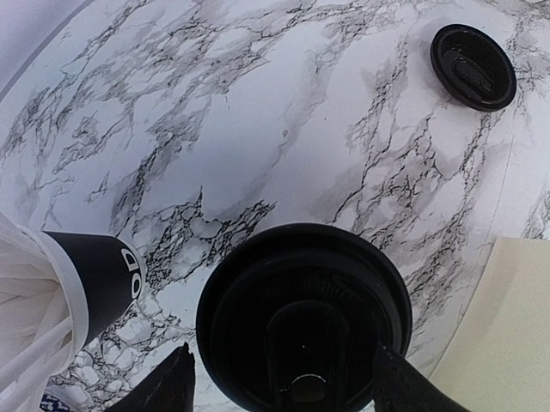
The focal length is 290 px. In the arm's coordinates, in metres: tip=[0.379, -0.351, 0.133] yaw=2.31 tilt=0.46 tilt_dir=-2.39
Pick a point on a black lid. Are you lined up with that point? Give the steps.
Black lid: pixel (474, 69)
Spot straight below the gripper: (283, 359)
Offset right in the picture ≈ 0.185 m
Offset up in the picture ≈ 0.188 m
Picture right, in the arm's axes = (cos(yaw), sin(yaw)) = (cos(2.31), sin(2.31)) = (-0.674, 0.739)
Picture up, in the arm's axes = (-sin(yaw), cos(yaw)) = (-0.739, -0.674)
Move = offset right · picture right + offset up · picture up = 0.185 · (-0.674, 0.739) + 0.188 · (-0.739, -0.674) = (-0.264, 0.010) m
New position = tip + move = (0.379, -0.351) + (-0.264, 0.010) = (0.115, -0.341) m
Length of the move = √((-0.264)² + 0.010²) = 0.264 m
Lined up (within 0.02 m)? 0.264 ≥ 0.02, so no
